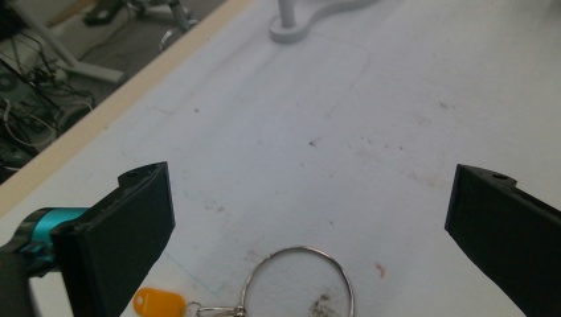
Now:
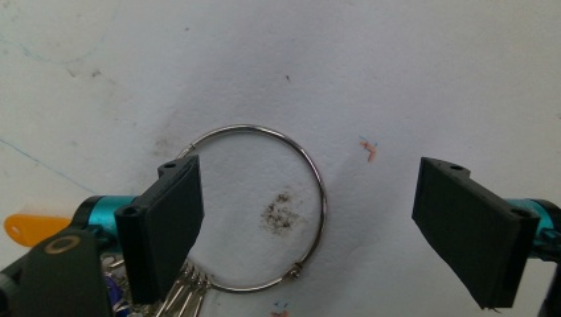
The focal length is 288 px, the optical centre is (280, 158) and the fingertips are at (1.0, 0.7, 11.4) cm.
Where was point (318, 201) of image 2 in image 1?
[348, 302]
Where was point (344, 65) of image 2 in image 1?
[364, 219]
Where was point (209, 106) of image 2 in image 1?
[284, 233]
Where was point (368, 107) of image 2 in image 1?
[379, 243]
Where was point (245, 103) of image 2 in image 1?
[305, 234]
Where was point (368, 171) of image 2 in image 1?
[381, 284]
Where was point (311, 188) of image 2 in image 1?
[344, 292]
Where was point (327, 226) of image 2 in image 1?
out of view
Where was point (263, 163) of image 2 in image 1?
[313, 272]
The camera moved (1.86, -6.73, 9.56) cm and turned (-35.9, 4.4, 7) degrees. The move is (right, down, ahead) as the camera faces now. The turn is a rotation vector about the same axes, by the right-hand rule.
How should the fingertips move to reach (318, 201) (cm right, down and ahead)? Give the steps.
Match in image 1: (348, 302)
Lens distortion: small
Corrected for the turn = (348, 302) rotated by (35.9, -4.4, -7) degrees = (324, 103)
Shift in y = 103 − 201 = -98 px
Pixels from centre = 103 − 158 = -55 px
Depth = (focal length × move down − pixels from centre × move ahead) / shift = (288 × (-6.73) − (-55) × 9.56) / (-98) = (-1938.24 − (-525.8)) / (-98) = -1412.44 / (-98) = 14.4 cm
Right of the camera = (x − centre x) × depth / focal length = (318 − 280) × 14.4 / 288 = 1.9 cm
Down from the camera = (y − centre y) × depth / focal length = (201 − 158) × 14.4 / 288 = 2.2 cm
Offset = (right, down, depth) − fingertips = (1.9, 2.2, 14.4) − (1.0, 0.7, 11.4) = (0.9, 1.5, 3.0) cm
Between the fingers? no
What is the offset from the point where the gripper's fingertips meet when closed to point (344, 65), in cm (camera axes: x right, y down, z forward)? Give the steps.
Match in image 1: (364, 219)
Lens distortion: small
Corrected for the turn = (364, 219) rotated by (35.9, -4.4, -7) degrees = (341, 21)
Shift in y = 21 − 65 = -44 px
Pixels from centre = 21 − 158 = -137 px
Depth = (focal length × move down − pixels from centre × move ahead) / shift = (288 × (-6.73) − (-137) × 9.56) / (-44) = (-1938.24 − (-1309.72)) / (-44) = -628.52 / (-44) = 14.3 cm
Right of the camera = (x − centre x) × depth / focal length = (344 − 280) × 14.3 / 288 = 3.2 cm
Down from the camera = (y − centre y) × depth / focal length = (65 − 158) × 14.3 / 288 = -4.6 cm
Offset = (right, down, depth) − fingertips = (3.2, -4.6, 14.3) − (1.0, 0.7, 11.4) = (2.2, -5.3, 2.9) cm
Between the fingers? no
